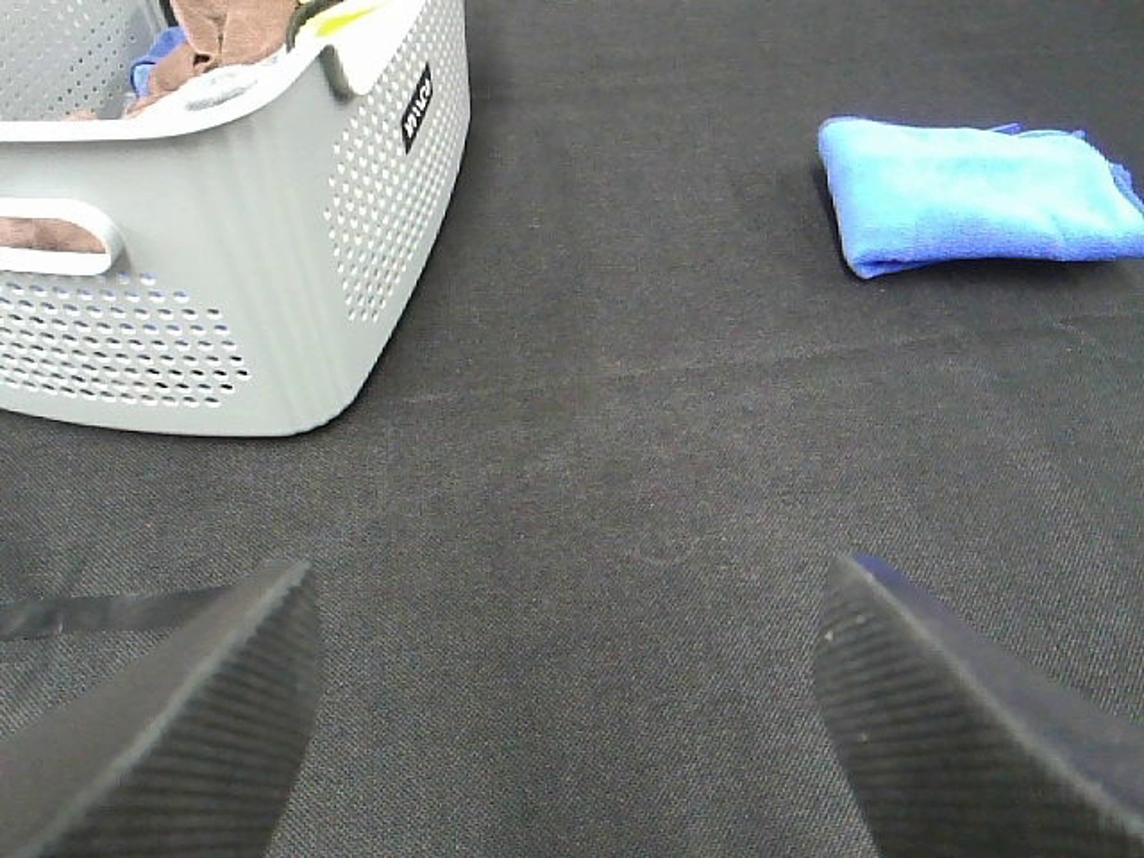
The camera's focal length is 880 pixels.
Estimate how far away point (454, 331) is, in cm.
49.9
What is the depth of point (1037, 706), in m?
0.08
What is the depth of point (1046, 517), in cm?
41.8
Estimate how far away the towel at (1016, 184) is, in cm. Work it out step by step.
Physical span ≈ 17.3 cm
Edge pixels: (832, 199), (1129, 176)
Span in pixels = sqrt((1129 - 832)^2 + (199 - 176)^2) = 298 px
Distance from the camera = focal length * physical span / span in pixels = 880 * 17.3 / 298 = 51.1 cm
